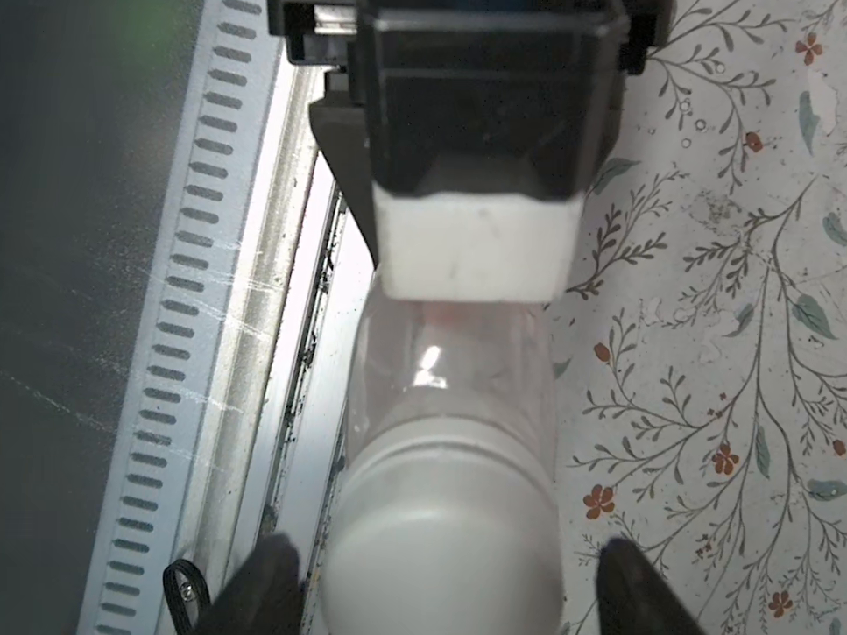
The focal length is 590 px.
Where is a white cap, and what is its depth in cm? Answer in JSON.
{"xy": [439, 570], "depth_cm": 8.6}
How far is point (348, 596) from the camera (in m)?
0.087
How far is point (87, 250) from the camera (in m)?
0.297
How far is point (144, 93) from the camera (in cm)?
29.3
